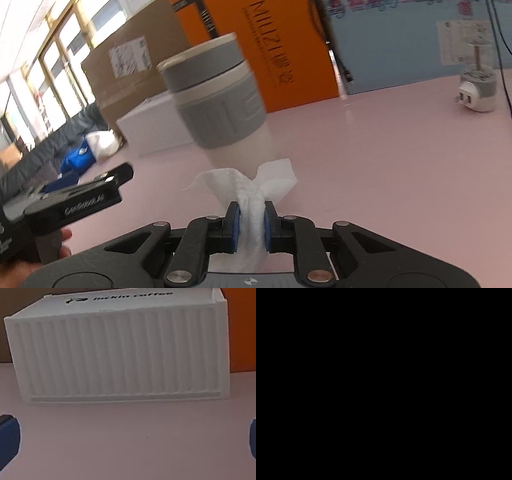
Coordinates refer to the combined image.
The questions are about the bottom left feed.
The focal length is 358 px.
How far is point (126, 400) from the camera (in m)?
0.346
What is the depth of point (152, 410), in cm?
32.6
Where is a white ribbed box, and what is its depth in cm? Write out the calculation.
Location: (120, 345)
Edge pixels: (11, 355), (227, 338)
Apparent span = √((227 − 11)² + (355 − 338)²) = 217 px
True span ≈ 21.1 cm
Depth = focal length × true span / apparent span = 358 × 21.1 / 217 = 34.8 cm
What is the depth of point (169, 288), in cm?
37.9
